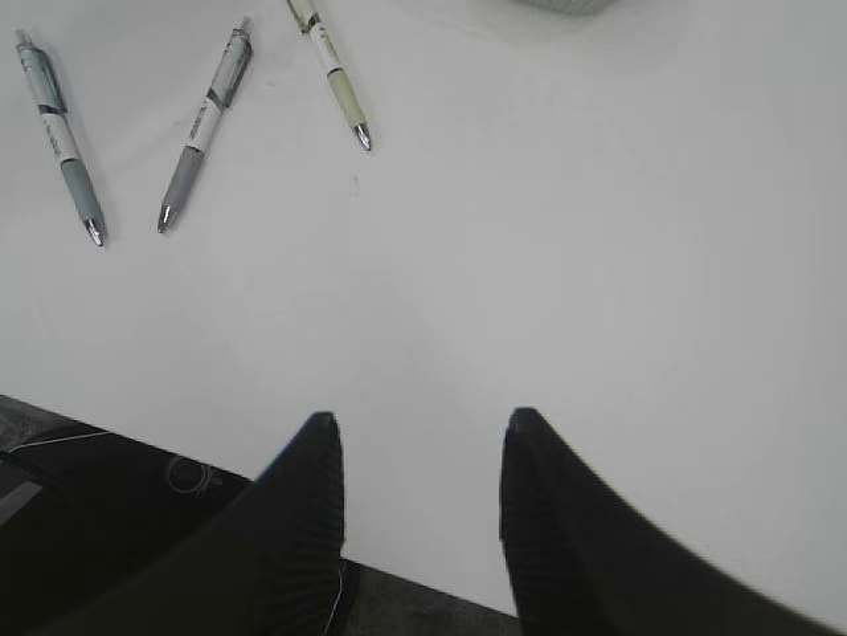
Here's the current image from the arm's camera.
fingertips to the pen at pixel (36, 65) along approach axis: 33.1 centimeters
sideways offset of the pen at pixel (36, 65) from fingertips: Left 22.9 centimeters
the pen at pixel (36, 65) vertical offset from gripper line, tool frame: Up 3.4 centimeters
